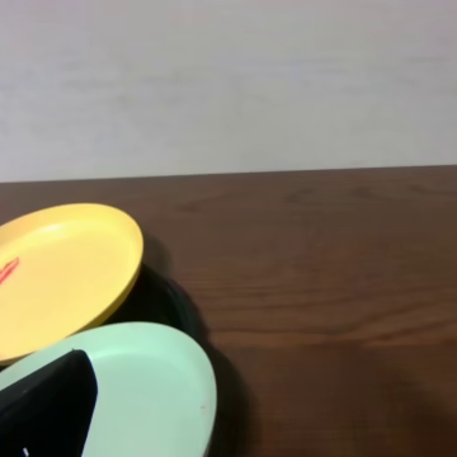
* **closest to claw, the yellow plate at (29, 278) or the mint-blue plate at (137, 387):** the mint-blue plate
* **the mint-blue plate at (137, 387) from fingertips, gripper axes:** left by 10.4 cm, then down by 14.9 cm, then forward by 14.1 cm
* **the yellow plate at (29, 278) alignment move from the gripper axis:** left by 23.9 cm, then down by 13.0 cm
